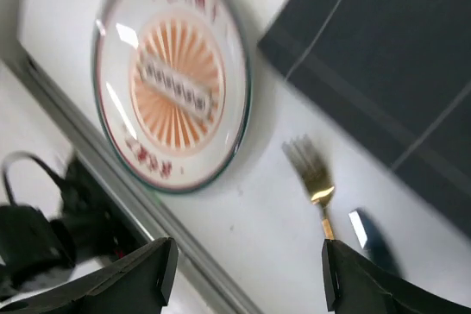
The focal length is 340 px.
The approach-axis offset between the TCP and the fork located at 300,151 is 12.3cm.
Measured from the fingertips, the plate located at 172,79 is 23.3cm away.
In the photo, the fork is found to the right of the gripper.
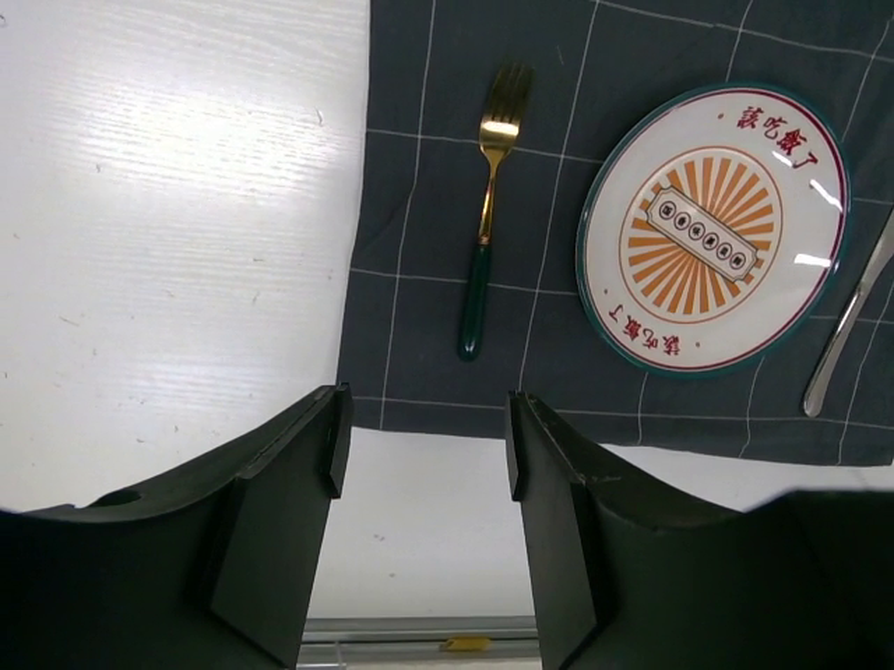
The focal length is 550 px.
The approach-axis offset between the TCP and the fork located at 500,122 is 23.4cm.
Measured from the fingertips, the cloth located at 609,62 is 28.4cm away.
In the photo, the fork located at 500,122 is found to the right of the gripper.
